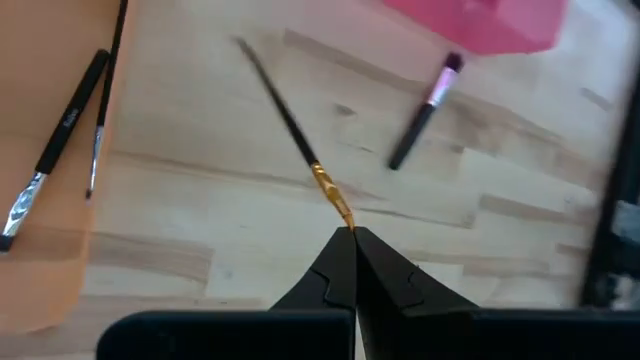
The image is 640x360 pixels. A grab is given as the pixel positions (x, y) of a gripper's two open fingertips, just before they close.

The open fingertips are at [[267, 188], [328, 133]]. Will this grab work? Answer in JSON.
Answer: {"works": false, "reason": "misses"}

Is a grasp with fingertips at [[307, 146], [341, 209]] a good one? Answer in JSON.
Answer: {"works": true}

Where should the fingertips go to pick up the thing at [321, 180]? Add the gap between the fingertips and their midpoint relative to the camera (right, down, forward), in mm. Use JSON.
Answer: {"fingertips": [[310, 160], [334, 199]], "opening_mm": 34, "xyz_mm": [0, -2, 226]}

